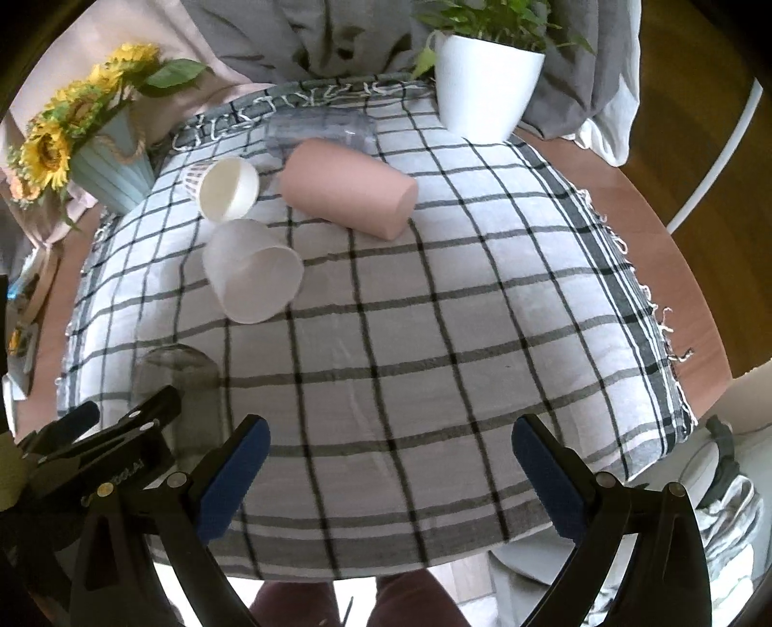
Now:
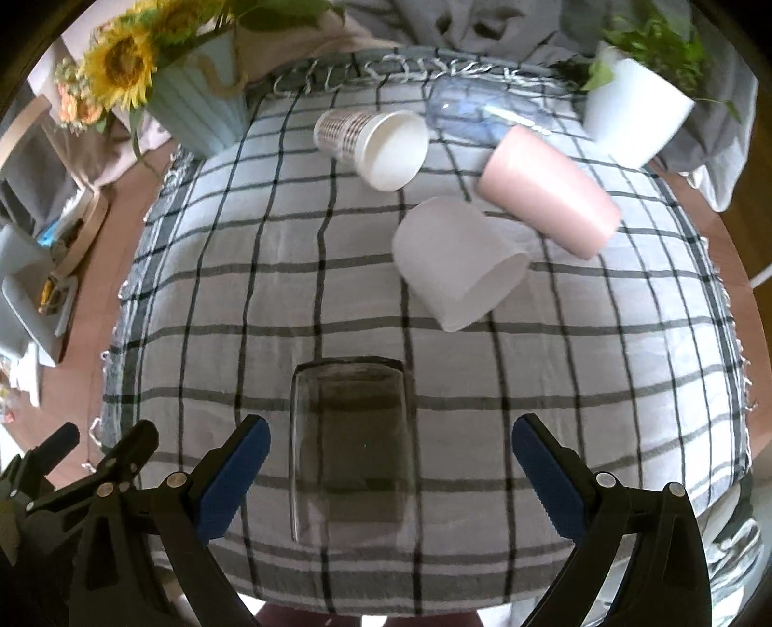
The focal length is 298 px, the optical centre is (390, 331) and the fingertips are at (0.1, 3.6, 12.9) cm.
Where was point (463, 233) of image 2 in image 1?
[238, 242]
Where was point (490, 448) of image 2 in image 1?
[287, 418]
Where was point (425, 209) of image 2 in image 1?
[221, 230]
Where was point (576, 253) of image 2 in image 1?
[378, 235]
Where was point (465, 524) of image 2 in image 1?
[265, 489]
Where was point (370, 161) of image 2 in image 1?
[209, 202]
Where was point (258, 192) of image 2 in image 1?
[151, 240]
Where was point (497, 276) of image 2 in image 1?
[263, 271]
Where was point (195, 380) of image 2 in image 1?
[109, 386]
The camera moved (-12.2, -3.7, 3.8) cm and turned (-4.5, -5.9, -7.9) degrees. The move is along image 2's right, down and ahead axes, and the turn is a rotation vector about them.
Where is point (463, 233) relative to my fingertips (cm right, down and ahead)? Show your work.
In image 1: (238, 242)
Lens distortion: too large to triangulate
Depth by eye: about 14.8 cm
Right of the camera: about 3.9 cm
Down from the camera: about -5.2 cm
From the fingertips = (right, down, depth) - fingertips = (3.9, -5.2, 14.8) - (0.1, 3.6, 12.9) = (3.8, -8.8, 1.9) cm
Between the fingers? no
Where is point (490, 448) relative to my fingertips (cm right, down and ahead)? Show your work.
In image 1: (287, 418)
Lens distortion: too large to triangulate
Depth by eye: about 16.9 cm
Right of the camera: about 6.3 cm
Down from the camera: about 7.3 cm
From the fingertips = (right, down, depth) - fingertips = (6.3, 7.3, 16.9) - (0.1, 3.6, 12.9) = (6.2, 3.7, 4.0) cm
Between the fingers? no
